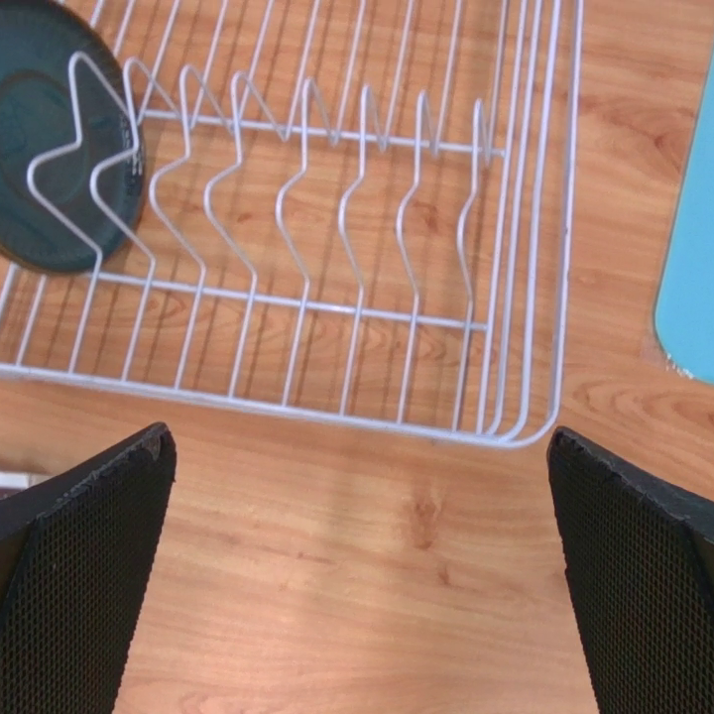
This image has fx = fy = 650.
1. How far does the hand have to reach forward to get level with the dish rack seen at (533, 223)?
The dish rack seen at (533, 223) is 23.6 centimeters ahead.
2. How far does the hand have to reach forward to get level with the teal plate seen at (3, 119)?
The teal plate seen at (3, 119) is 21.3 centimeters ahead.
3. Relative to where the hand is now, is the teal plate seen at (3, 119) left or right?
Left, that's it.
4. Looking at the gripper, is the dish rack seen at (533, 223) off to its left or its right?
Confirmed: right.
